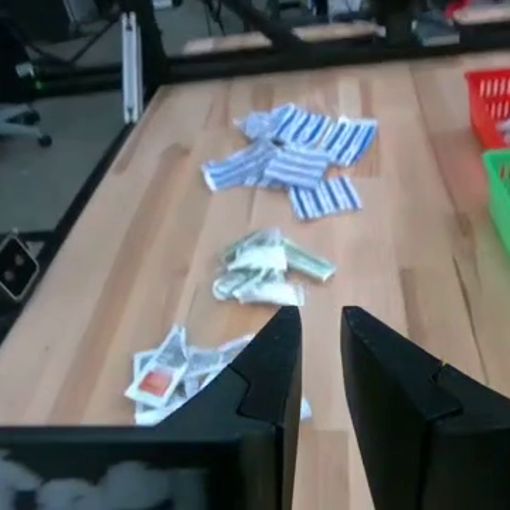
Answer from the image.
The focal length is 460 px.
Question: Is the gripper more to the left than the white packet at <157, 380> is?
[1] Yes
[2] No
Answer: 2

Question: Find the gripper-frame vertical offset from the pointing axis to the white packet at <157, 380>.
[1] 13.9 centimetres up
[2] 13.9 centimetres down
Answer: 2

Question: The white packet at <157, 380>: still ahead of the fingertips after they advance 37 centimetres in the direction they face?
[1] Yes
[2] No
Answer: 2

